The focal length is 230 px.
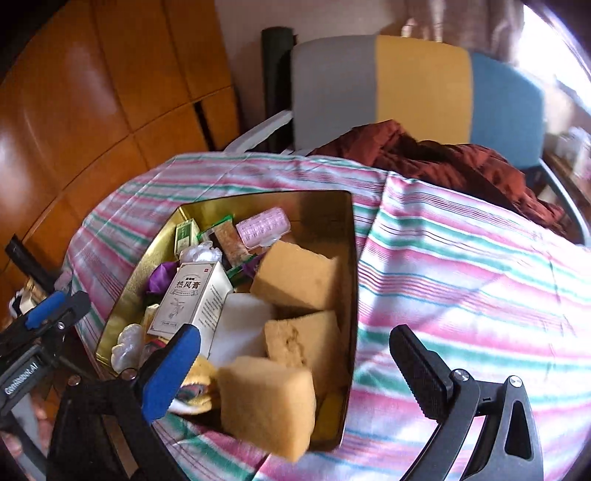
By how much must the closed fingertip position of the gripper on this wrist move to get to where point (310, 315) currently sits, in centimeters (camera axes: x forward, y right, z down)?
(5.2, 1.2, 0.9)

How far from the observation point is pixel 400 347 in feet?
0.305

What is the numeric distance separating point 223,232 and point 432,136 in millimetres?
838

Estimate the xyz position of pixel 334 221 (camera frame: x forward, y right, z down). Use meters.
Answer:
(0.307, 0.055, -0.051)

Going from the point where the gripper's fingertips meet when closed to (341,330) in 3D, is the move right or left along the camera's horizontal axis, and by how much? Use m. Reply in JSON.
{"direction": "right", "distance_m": 0.037}

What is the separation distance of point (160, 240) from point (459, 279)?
41.3cm

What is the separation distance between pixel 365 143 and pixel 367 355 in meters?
0.479

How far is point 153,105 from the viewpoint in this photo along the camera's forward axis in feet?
2.300

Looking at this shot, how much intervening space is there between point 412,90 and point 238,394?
0.971 metres

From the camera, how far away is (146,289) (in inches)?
10.77

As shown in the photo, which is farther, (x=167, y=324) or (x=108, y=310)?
(x=108, y=310)

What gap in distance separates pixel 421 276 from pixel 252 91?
140.6cm

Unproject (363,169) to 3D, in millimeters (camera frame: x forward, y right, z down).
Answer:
(406, 135, -175)

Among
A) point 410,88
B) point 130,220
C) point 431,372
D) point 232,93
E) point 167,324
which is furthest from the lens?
point 232,93

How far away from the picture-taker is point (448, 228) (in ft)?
0.911

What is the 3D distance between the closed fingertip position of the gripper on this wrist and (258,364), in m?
0.047

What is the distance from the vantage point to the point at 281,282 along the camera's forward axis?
18.9cm

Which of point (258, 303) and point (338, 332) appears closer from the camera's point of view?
point (338, 332)

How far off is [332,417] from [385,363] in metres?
0.070

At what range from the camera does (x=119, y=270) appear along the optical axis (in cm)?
34.6

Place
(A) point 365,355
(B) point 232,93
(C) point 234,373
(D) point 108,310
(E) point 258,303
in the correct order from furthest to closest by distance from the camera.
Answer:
(B) point 232,93
(D) point 108,310
(E) point 258,303
(A) point 365,355
(C) point 234,373

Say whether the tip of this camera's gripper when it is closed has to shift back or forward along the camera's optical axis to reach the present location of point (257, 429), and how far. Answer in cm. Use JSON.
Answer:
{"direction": "back", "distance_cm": 1.8}

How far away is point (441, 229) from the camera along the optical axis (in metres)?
0.278

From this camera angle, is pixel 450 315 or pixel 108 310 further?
pixel 108 310

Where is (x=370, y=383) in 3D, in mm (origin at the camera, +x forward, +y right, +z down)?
(176, 69, 112)

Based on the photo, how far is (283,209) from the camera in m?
0.318

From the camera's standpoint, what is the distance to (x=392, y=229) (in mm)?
301
